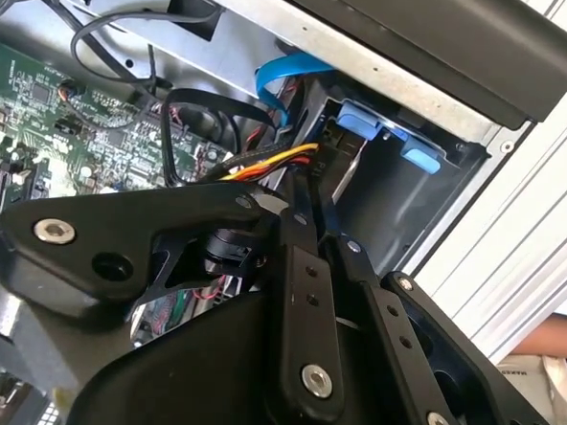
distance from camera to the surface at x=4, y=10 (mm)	149
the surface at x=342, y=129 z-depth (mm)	158
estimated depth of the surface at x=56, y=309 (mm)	66
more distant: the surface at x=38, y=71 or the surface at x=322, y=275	surface at x=38, y=71
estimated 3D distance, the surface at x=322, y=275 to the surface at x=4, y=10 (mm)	161
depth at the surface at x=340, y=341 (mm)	86
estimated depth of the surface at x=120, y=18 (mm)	184
